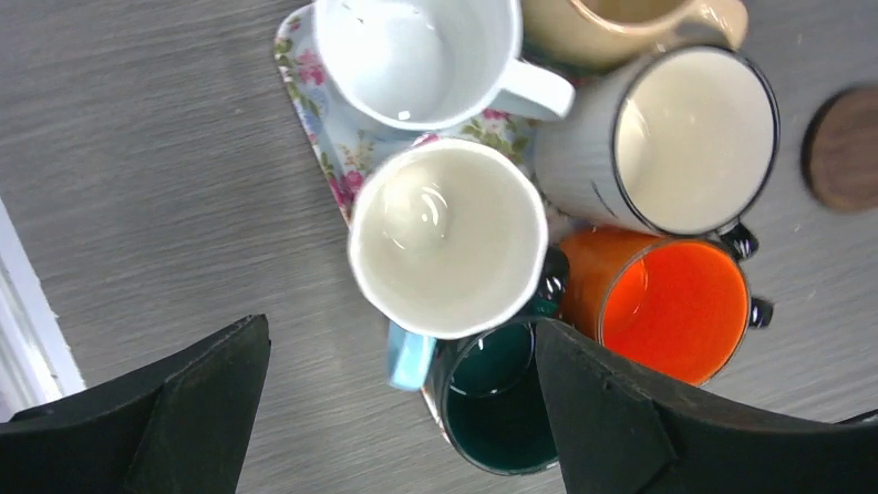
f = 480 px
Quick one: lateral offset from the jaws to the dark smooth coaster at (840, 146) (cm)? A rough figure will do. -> 31 centimeters to the right or so.
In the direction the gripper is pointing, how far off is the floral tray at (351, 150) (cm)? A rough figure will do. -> Approximately 16 centimeters.
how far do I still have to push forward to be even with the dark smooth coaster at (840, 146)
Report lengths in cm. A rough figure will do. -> 20 centimeters forward.
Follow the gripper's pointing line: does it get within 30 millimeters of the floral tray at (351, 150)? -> no
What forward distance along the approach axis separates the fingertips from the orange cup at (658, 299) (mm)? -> About 98 millimeters.
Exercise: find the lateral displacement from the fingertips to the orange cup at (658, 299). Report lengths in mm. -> About 162 millimeters to the right, I think.
